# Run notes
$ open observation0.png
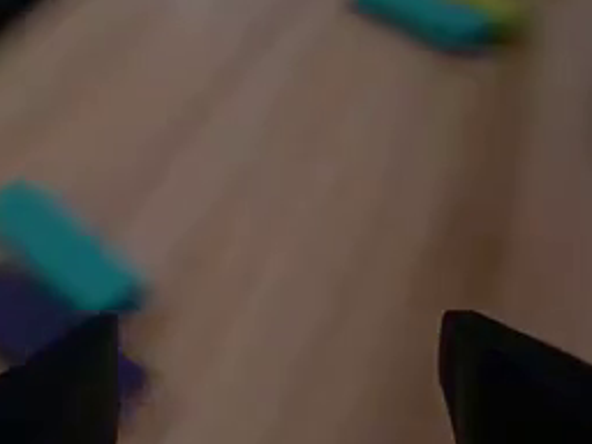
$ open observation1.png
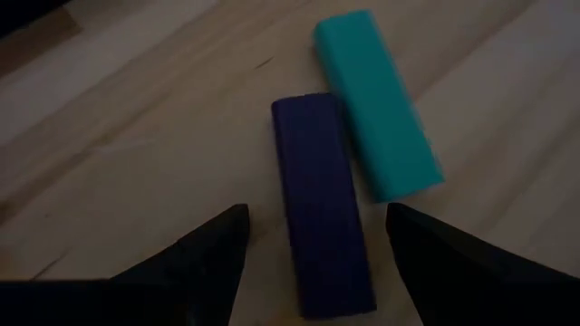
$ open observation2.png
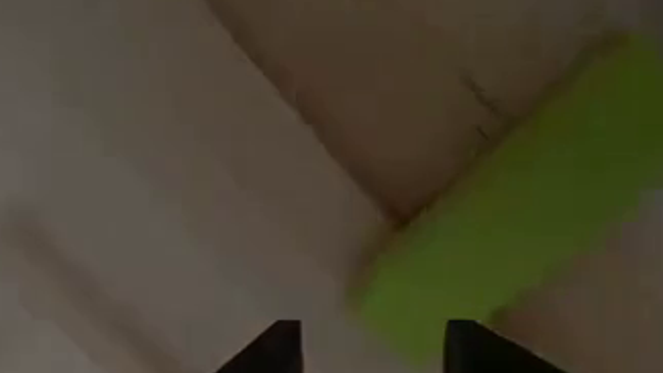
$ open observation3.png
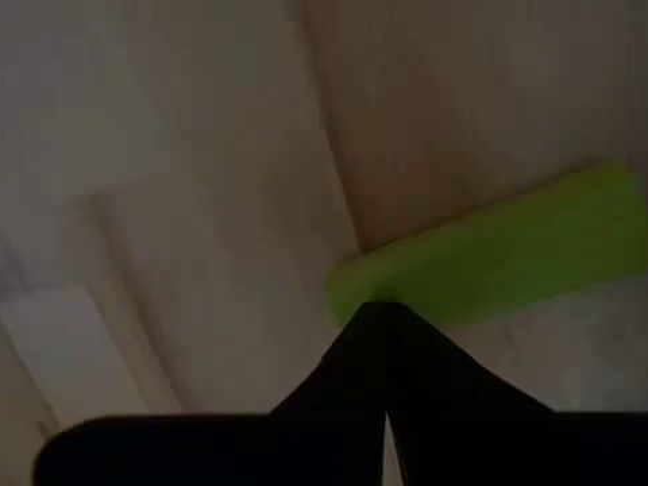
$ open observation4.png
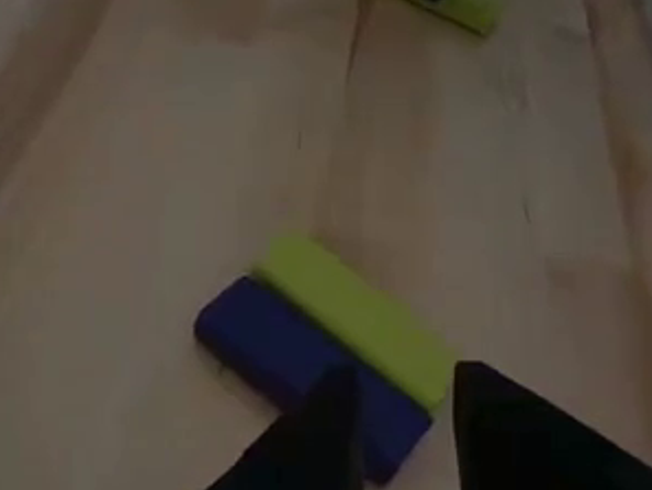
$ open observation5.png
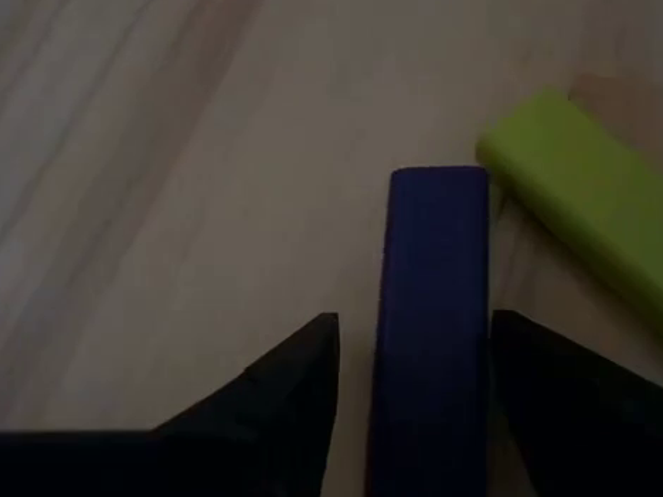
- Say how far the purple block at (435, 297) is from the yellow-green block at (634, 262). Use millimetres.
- 42 millimeters
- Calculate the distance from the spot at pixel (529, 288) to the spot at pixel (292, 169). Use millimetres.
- 74 millimeters
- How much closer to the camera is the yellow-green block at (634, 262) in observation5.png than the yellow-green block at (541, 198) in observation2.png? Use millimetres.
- 33 millimeters
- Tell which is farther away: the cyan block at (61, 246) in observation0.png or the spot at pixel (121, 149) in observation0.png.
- The spot at pixel (121, 149) in observation0.png
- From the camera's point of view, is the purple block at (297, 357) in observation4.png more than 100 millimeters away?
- Yes
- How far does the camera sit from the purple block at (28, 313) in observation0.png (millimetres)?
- 244 millimeters
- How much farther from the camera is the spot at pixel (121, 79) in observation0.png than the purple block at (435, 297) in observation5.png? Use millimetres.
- 270 millimeters
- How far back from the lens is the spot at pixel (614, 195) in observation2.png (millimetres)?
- 119 millimeters
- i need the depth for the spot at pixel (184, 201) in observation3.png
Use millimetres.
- 128 millimeters
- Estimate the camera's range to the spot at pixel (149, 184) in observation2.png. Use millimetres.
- 151 millimeters
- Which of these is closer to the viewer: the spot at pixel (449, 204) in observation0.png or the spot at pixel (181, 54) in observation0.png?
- The spot at pixel (449, 204) in observation0.png
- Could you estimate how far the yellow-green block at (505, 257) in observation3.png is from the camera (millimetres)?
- 103 millimeters
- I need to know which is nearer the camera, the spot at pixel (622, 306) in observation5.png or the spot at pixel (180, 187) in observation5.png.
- The spot at pixel (622, 306) in observation5.png
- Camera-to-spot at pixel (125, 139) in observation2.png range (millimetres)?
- 147 millimeters
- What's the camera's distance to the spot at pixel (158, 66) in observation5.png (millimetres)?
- 167 millimeters
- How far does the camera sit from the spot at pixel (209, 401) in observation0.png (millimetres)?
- 242 millimeters
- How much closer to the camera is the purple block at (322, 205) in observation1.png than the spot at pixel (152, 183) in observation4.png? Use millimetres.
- 172 millimeters
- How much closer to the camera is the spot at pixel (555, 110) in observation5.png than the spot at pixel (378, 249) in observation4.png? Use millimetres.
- 167 millimeters
